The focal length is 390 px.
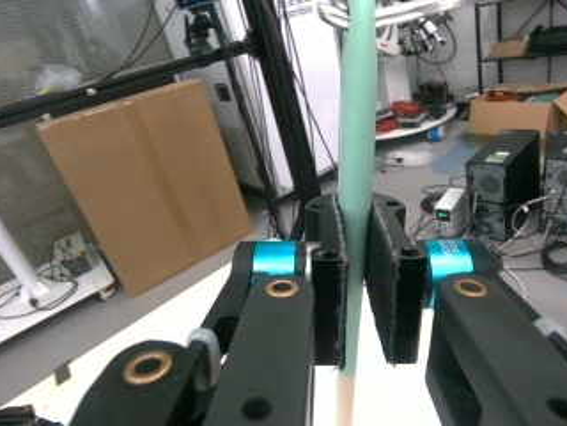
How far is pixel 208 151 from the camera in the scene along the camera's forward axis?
2031mm

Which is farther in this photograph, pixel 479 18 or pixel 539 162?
pixel 479 18

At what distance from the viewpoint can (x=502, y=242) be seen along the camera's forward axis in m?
1.589

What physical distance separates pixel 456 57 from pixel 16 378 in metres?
3.531

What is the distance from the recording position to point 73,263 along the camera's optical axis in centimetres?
222.6

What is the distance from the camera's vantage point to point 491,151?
5.155 feet

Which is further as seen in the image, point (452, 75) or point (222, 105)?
point (452, 75)

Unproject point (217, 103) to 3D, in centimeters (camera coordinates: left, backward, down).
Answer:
(40.2, -239.4, -66.9)

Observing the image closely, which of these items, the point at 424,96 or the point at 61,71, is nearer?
the point at 61,71

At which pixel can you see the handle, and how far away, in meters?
(357, 134), 0.090 meters

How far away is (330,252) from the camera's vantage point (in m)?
0.081

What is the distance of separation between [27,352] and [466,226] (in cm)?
208.9

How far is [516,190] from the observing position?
5.046 feet

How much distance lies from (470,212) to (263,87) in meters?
1.036

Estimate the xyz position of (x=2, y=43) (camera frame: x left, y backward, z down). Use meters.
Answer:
(1.481, -2.141, -0.897)

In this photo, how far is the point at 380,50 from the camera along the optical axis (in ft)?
8.997

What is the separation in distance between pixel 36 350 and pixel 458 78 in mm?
3426

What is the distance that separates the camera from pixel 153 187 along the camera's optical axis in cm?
191.8
